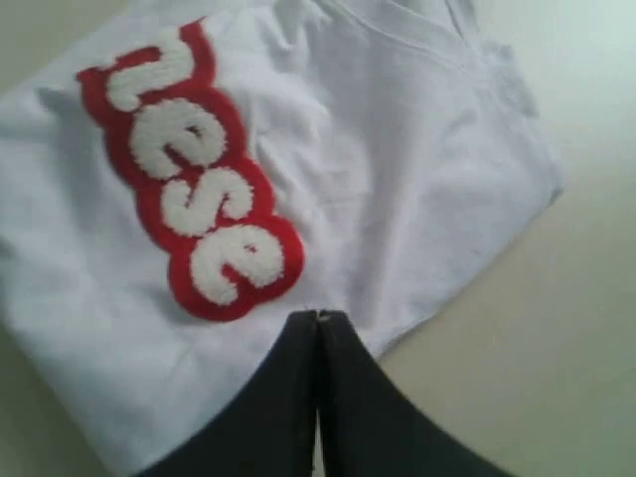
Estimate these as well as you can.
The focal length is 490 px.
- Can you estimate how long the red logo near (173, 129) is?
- 14.0 cm
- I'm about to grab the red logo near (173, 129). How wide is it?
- 6.1 cm
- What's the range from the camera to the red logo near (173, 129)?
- 24.2 cm
